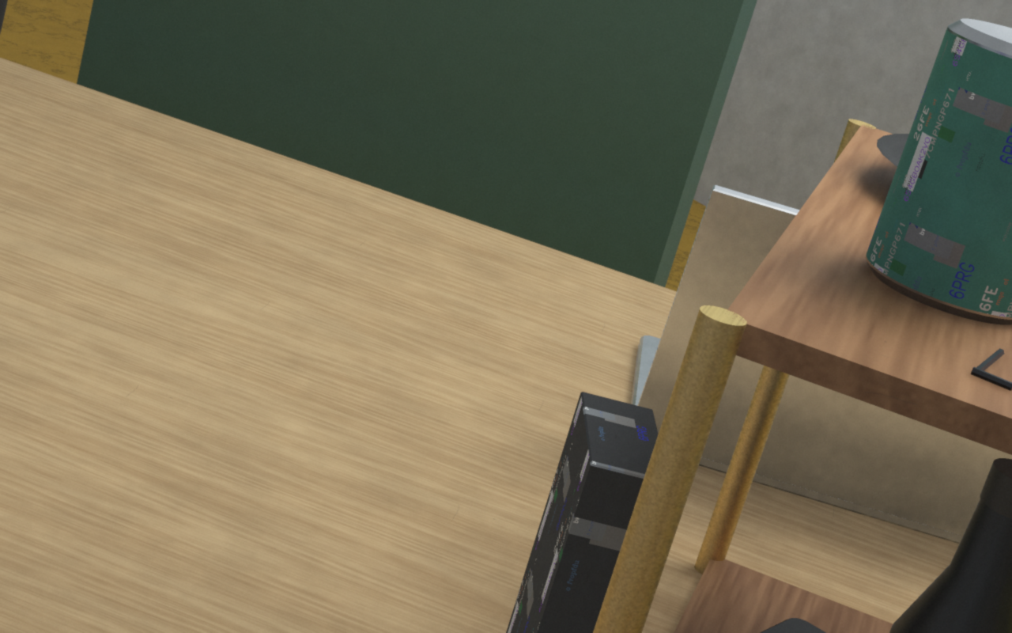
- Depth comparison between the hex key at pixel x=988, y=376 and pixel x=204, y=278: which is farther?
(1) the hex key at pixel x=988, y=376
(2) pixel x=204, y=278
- 2
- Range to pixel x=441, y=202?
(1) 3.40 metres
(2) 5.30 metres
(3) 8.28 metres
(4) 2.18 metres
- 4
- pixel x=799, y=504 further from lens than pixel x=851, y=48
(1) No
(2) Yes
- 1
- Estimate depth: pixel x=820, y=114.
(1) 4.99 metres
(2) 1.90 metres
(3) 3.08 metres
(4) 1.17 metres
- 1
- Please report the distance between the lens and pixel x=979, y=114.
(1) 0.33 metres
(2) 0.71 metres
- 2
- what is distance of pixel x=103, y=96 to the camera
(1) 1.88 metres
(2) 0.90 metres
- 1
